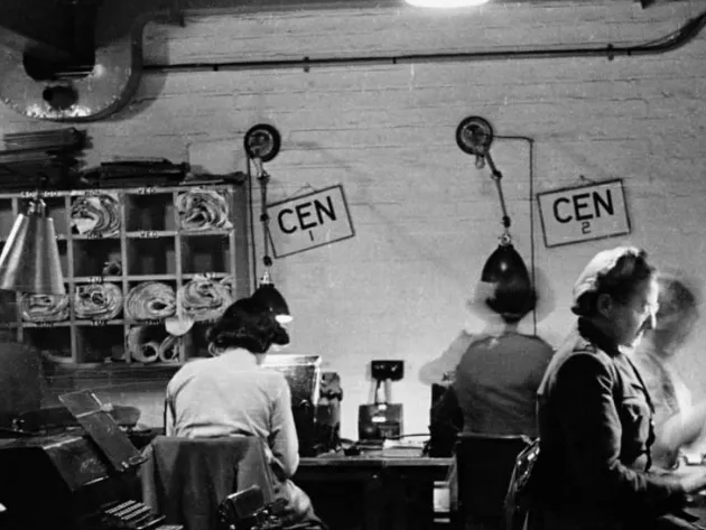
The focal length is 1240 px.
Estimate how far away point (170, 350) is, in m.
7.32
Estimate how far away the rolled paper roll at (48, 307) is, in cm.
738.7
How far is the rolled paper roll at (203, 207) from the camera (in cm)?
723.4
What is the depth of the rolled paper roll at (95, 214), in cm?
731.6
